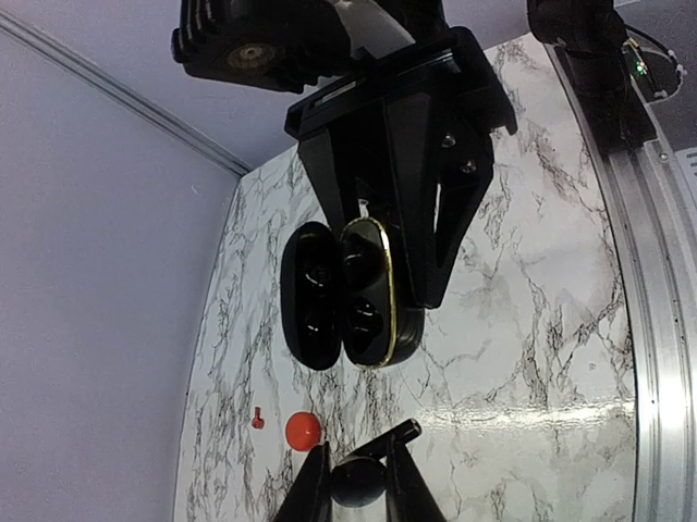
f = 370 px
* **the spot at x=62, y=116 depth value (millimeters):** 536
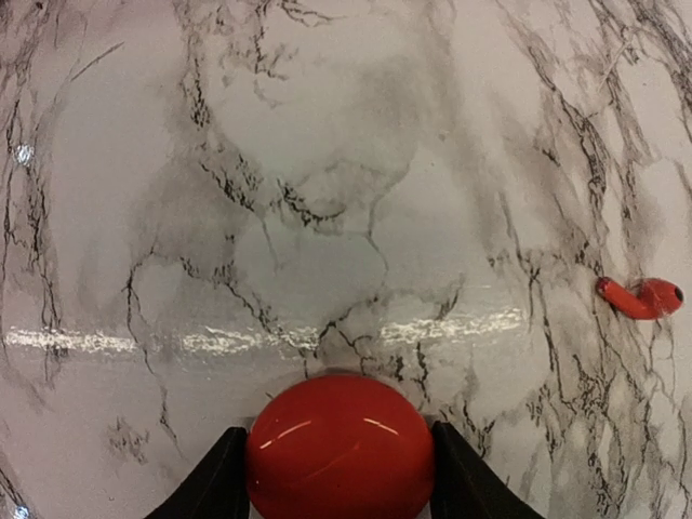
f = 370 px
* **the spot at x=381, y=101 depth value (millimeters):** 113
